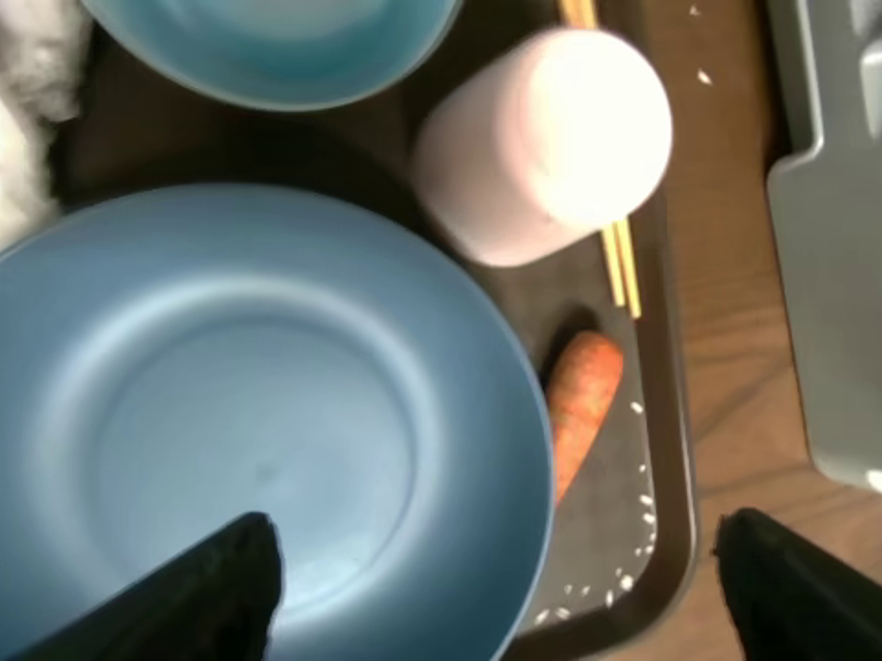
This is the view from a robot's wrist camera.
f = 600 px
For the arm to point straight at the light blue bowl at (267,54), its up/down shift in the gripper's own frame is 2.7 inches up.
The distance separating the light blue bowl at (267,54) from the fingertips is 7.6 inches.
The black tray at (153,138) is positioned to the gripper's left.
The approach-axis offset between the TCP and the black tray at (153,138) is 5.8 inches.
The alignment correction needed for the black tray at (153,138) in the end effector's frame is 4.7 inches left and 1.6 inches up.
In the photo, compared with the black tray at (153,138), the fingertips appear lower.
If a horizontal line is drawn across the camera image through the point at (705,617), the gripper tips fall above it.
